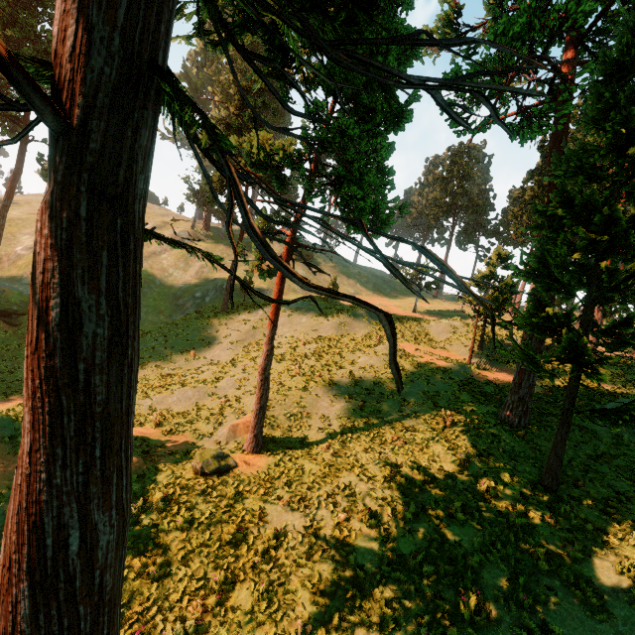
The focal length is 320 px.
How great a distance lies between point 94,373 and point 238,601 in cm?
873

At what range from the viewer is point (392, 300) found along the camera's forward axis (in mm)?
57531

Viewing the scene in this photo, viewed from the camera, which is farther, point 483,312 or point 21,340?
point 21,340

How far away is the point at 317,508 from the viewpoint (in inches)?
464

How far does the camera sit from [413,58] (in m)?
13.2

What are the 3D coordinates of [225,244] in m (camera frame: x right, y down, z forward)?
(-16.15, -12.83, 55.88)

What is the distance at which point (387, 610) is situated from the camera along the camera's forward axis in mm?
8180

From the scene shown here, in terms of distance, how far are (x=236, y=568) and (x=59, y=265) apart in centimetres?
1045

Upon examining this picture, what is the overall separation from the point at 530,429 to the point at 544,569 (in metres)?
7.49

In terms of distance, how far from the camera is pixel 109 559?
5117mm

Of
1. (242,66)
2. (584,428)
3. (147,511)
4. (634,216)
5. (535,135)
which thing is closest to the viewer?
(634,216)

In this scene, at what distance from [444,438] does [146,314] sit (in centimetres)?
3448

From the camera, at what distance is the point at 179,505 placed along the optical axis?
11672 mm

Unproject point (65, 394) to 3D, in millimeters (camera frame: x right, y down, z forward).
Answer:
(-3416, 1044, 4312)

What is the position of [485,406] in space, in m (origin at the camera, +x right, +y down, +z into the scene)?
(9.03, 4.77, 17.05)

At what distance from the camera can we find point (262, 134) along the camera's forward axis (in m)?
14.5

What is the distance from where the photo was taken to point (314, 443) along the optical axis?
15.9m

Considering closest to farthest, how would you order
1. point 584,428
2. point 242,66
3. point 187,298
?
1. point 584,428
2. point 187,298
3. point 242,66

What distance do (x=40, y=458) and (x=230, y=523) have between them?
27.5 feet

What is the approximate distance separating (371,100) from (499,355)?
2375 cm

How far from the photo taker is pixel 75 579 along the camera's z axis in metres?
4.73

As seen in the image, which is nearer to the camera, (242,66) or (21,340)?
(21,340)

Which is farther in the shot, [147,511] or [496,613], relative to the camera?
[147,511]
